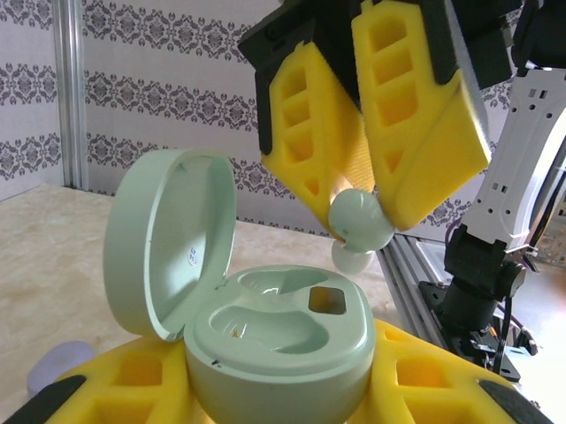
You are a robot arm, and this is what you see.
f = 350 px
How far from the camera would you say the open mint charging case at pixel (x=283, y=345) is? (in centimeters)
Around 7.0 centimeters.
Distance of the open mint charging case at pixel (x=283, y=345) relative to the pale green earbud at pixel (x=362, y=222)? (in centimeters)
It comes to 3.8 centimeters.
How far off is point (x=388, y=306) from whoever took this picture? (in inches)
Somewhere near 20.4 inches.
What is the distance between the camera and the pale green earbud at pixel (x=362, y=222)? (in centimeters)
9.1 centimeters or so.
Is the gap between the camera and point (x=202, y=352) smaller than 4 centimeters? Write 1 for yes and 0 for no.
0
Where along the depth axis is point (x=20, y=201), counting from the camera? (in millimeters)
The camera is 639 millimeters from point (x=20, y=201).
